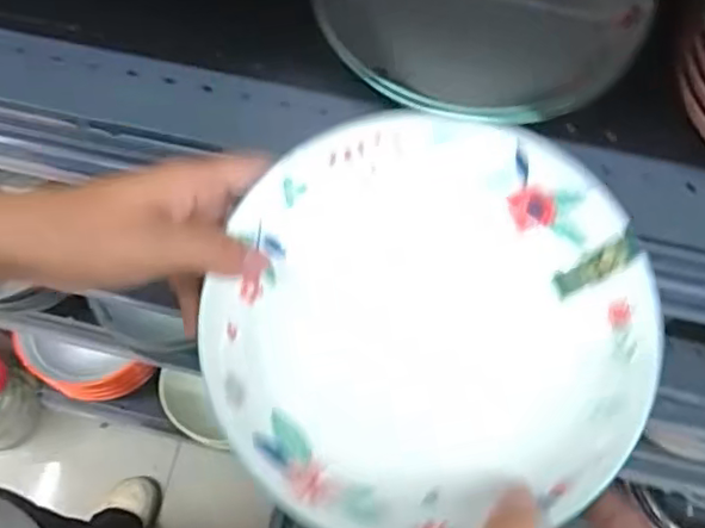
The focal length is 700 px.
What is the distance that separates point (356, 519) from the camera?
0.958ft

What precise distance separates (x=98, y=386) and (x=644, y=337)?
2.839ft

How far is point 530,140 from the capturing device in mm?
346

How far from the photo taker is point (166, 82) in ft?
1.486

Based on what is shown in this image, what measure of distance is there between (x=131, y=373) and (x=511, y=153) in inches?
30.99

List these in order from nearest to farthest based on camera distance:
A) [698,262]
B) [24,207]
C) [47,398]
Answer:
1. [24,207]
2. [698,262]
3. [47,398]

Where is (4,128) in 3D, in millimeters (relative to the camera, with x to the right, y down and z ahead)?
(-218, -84, 449)

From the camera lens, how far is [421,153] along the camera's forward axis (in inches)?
14.15

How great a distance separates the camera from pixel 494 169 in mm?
355

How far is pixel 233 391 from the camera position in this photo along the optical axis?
31.0 centimetres

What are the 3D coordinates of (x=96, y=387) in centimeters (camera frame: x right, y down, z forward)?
(-36.9, 17.9, 100.7)

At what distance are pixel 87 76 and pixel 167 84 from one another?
0.049m

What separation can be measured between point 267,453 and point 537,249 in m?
0.165

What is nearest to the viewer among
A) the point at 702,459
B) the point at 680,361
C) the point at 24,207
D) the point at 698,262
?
the point at 24,207

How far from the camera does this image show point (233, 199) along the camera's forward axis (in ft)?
1.081

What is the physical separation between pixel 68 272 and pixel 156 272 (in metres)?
0.038

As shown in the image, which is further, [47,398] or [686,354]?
[47,398]

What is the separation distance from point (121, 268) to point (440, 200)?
0.159m

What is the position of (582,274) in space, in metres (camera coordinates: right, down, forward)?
(0.112, 0.005, 0.342)

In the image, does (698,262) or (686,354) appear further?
(686,354)

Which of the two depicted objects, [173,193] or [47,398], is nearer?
[173,193]

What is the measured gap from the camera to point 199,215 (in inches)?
12.59

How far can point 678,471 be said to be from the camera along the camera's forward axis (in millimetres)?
785
